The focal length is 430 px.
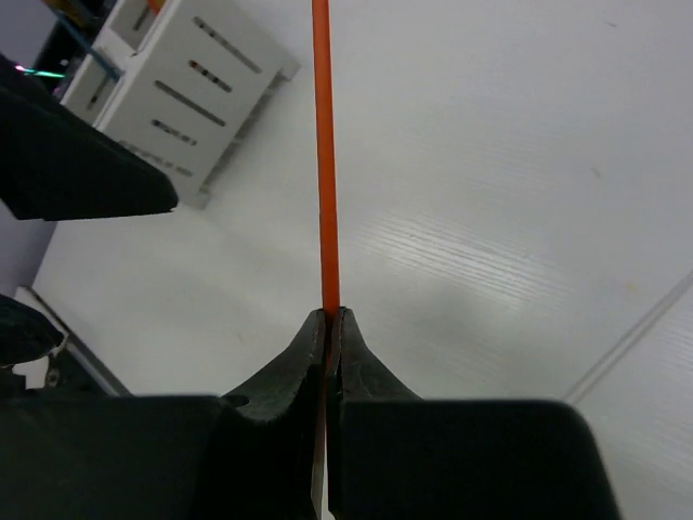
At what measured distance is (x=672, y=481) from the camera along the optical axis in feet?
0.73

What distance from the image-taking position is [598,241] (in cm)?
26.2

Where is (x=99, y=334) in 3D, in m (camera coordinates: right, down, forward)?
(-0.306, 0.087, 0.520)

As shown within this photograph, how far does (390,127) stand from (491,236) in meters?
0.13

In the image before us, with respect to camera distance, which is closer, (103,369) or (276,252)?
(276,252)

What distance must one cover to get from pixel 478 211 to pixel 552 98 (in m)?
0.09

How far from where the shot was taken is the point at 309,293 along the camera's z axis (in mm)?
368

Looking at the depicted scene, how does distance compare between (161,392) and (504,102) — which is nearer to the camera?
(504,102)

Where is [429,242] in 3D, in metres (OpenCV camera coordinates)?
(0.060, -0.016, 0.320)

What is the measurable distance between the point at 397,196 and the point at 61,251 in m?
0.53

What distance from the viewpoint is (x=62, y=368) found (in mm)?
533

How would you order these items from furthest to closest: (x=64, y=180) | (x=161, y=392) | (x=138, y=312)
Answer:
(x=138, y=312) > (x=161, y=392) > (x=64, y=180)

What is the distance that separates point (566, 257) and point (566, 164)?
63mm

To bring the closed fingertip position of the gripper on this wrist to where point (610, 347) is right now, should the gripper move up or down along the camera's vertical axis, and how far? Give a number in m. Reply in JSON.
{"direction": "down", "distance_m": 0.030}

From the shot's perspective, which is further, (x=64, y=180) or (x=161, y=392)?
(x=161, y=392)

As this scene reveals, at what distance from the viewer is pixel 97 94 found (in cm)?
41.3

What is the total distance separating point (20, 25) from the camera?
557mm

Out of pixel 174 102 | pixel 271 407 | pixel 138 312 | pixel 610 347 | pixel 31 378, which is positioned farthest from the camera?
pixel 31 378

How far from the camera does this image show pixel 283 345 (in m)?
0.37

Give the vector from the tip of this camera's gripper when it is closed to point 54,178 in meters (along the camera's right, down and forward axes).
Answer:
(-0.100, -0.050, 0.002)

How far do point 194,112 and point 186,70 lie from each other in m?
0.04

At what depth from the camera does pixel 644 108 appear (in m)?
0.26

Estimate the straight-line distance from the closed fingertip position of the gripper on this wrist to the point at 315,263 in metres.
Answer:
0.22

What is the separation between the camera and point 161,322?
46.2 cm

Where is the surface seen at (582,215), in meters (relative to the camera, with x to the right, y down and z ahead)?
(0.148, -0.031, 0.270)

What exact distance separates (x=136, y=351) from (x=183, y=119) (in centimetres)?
25.9

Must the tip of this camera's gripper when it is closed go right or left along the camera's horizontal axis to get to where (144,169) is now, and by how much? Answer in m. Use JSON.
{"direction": "left", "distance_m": 0.065}
